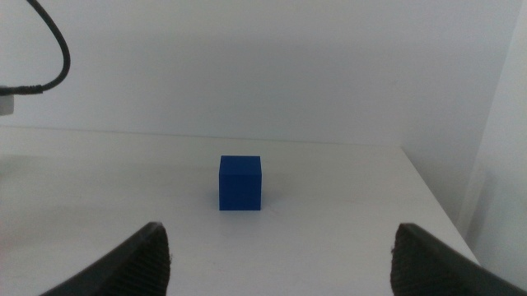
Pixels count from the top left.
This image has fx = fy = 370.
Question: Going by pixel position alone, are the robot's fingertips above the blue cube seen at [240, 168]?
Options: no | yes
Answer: no

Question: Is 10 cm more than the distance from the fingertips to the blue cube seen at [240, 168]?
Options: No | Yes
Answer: No

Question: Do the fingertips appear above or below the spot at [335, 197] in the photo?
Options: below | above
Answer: below

